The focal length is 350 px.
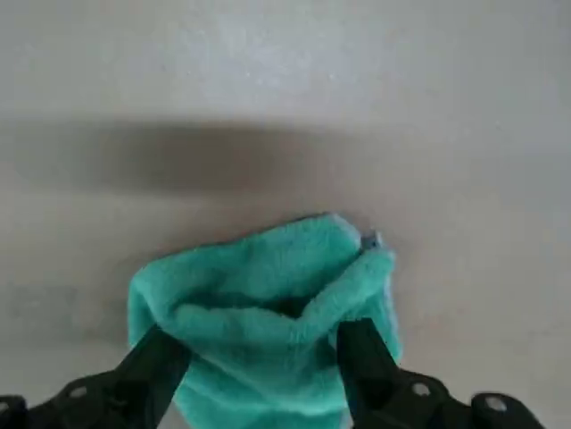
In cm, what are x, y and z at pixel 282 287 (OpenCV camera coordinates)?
(-0.2, 2.9, 14.6)

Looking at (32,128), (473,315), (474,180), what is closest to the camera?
(32,128)

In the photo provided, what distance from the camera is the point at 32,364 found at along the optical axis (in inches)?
6.97

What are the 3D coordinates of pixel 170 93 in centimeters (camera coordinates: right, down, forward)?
(-4.9, -5.2, 14.4)

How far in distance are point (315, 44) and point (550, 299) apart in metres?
0.192

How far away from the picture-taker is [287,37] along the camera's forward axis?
0.142 meters

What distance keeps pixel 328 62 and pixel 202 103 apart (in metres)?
0.056

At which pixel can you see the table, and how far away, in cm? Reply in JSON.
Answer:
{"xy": [285, 79], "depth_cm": 14.7}

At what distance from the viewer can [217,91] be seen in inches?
5.74

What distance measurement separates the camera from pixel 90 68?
138mm

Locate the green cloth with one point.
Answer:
(268, 314)

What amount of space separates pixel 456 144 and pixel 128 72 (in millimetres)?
149

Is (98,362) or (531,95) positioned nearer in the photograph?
(531,95)

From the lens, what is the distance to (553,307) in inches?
7.86

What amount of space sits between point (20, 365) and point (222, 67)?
7.11 inches

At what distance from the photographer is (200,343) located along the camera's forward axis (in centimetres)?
12.9

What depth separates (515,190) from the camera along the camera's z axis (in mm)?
174

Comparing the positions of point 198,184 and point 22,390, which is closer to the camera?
point 198,184

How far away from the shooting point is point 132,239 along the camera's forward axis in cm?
16.2
